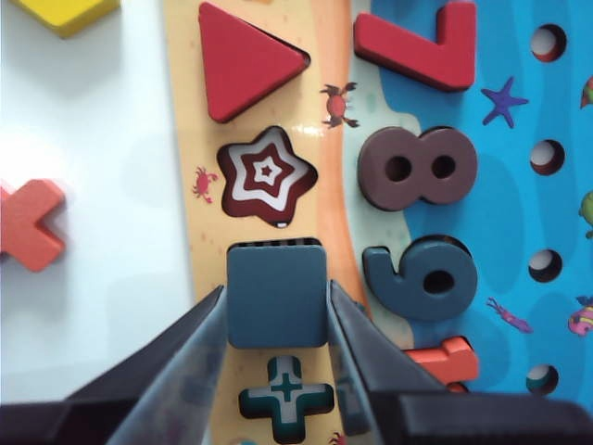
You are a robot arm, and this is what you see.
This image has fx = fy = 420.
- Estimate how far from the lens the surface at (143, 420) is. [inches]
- 3.2 inches
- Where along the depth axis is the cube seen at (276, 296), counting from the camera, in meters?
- 0.131 meters
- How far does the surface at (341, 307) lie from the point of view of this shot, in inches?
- 4.6 inches
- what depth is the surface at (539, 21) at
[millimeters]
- 140 millimeters
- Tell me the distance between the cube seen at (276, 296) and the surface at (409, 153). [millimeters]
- 63 millimeters
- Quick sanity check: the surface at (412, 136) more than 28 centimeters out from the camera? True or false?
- false
